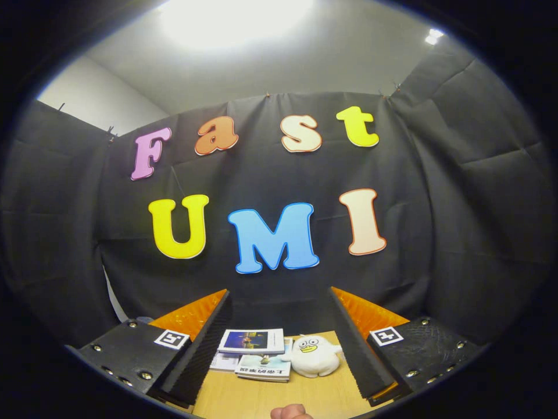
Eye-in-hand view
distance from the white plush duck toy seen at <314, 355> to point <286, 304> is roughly 37 centimeters
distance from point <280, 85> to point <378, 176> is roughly 197 centimeters
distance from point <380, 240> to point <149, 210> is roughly 114 centimeters
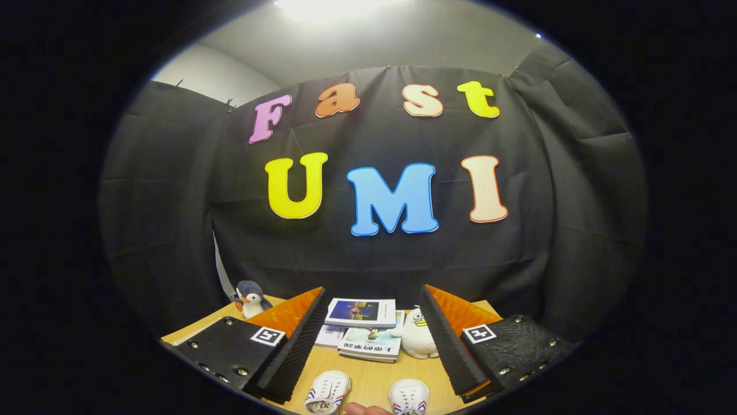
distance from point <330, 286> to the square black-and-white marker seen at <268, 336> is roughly 82 centimeters
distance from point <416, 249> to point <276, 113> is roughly 114 centimeters
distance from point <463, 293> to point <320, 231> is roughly 70 centimeters
